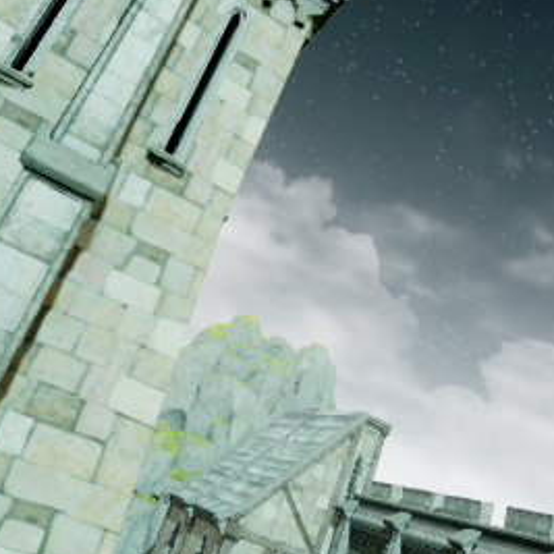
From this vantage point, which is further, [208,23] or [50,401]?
[208,23]

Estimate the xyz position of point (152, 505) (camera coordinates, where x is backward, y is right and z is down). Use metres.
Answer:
(-38.75, -7.01, 12.86)

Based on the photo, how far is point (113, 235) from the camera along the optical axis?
7523mm

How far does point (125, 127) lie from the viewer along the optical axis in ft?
24.6

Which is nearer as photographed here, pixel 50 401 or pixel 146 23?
pixel 50 401

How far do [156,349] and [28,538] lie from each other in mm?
2172

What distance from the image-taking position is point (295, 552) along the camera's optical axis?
87.4ft

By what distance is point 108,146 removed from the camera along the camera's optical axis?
7370 millimetres

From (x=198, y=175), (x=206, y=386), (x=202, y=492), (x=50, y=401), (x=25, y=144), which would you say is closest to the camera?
(x=50, y=401)

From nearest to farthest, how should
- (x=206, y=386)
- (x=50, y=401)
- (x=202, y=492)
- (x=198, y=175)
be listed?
1. (x=50, y=401)
2. (x=198, y=175)
3. (x=202, y=492)
4. (x=206, y=386)

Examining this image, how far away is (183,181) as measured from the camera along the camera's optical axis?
8.01 metres

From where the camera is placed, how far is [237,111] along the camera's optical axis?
8462 mm

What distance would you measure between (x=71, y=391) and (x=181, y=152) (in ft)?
9.96

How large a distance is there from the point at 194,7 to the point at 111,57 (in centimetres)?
156

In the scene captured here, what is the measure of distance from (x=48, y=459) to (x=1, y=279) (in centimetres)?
184

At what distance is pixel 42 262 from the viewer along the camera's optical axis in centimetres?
666

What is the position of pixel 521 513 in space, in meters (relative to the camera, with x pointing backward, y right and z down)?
(-24.30, 8.98, 8.56)

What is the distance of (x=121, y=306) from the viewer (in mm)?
7377

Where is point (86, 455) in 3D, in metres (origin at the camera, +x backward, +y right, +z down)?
(-6.88, -1.92, 1.78)

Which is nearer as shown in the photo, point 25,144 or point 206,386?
point 25,144

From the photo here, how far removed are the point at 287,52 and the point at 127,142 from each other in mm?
2632

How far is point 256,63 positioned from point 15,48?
2.94 m

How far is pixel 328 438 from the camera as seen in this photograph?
28312 millimetres
